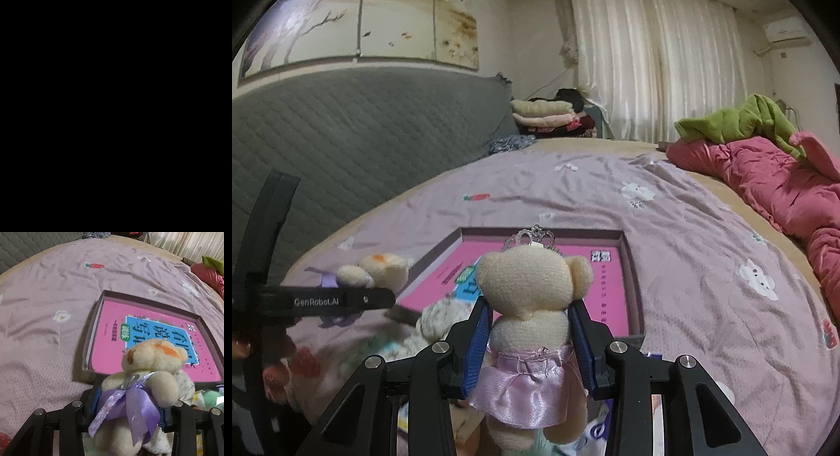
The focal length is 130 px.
What is the depth value of the lilac ribbon bow at pixel (146,377)? Use a full sentence.
Answer: The lilac ribbon bow at pixel (146,377) is at a depth of 3.6 inches.
How far is the spot at (168,282) from me, looking through this camera? Use a full sentence.
Answer: The z-distance from the camera to the spot at (168,282) is 19.1 inches.
How far off is the mauve bedsheet at pixel (32,314) from whoever took this picture? Use a full sentence.
Answer: The mauve bedsheet at pixel (32,314) has a depth from the camera of 9.4 inches.
Let me know the depth of the shallow open box at pixel (95,321). Use a full sentence.
Answer: The distance from the camera to the shallow open box at pixel (95,321) is 9.8 inches.
what's the real distance the pink book at pixel (108,344) to the shallow open box at pixel (95,321)
Reply in plain English.
Answer: Straight-line distance, the pink book at pixel (108,344) to the shallow open box at pixel (95,321): 2.1 inches.
I want to know how far the spot at (194,317) is from the lilac ribbon bow at pixel (146,377). Use a full sentence.
Answer: The distance of the spot at (194,317) from the lilac ribbon bow at pixel (146,377) is about 14.0 inches.
Give the depth of the pink book at pixel (108,344) relative to the camera. Use a full sentence.
Answer: From the lens, the pink book at pixel (108,344) is about 9.3 inches away.
What's the range from the camera to the spot at (153,337)? Use a full sentence.
Answer: The picture puts the spot at (153,337) at a depth of 10.6 inches.
